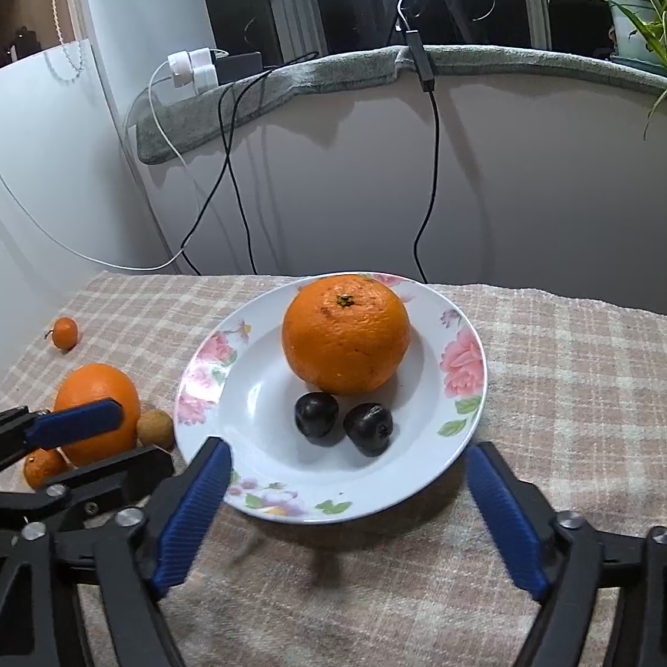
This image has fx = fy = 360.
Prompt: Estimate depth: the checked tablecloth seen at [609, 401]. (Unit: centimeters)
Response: 18.0 cm from the camera.

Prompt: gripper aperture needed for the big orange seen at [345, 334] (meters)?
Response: My estimate is 0.070 m.

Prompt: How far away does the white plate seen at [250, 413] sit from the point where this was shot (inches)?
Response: It's roughly 8.5 in from the lens.

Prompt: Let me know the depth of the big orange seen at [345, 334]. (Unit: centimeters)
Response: Depth: 18.0 cm.

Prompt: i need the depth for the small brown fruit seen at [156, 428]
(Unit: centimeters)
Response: I'd say 20.4 cm.

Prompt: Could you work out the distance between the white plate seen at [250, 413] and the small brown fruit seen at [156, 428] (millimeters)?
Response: Estimated: 64 mm.

